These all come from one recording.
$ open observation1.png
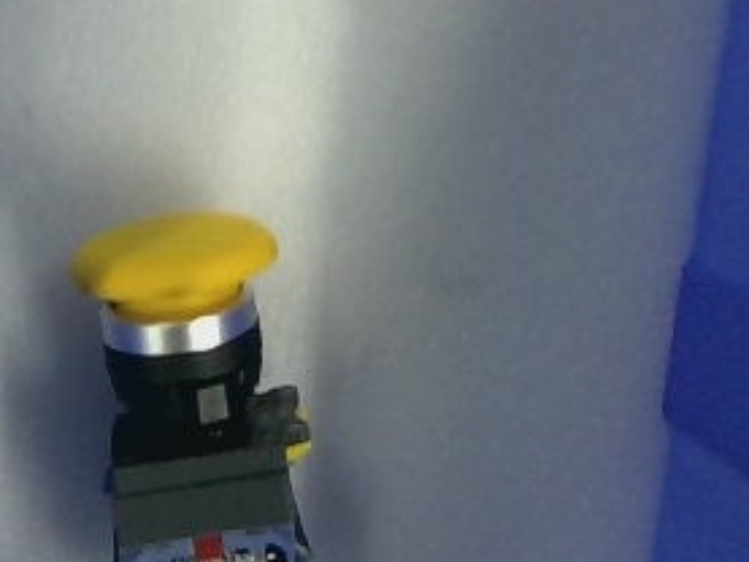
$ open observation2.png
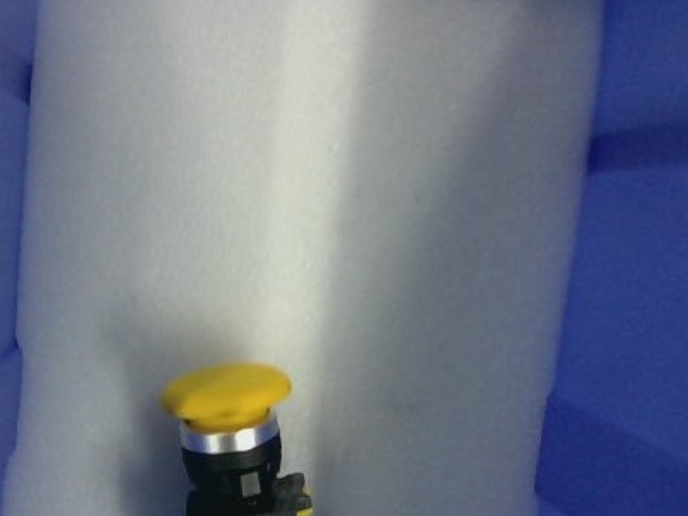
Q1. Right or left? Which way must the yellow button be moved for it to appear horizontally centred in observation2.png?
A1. right

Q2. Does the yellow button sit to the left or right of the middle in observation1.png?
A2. left

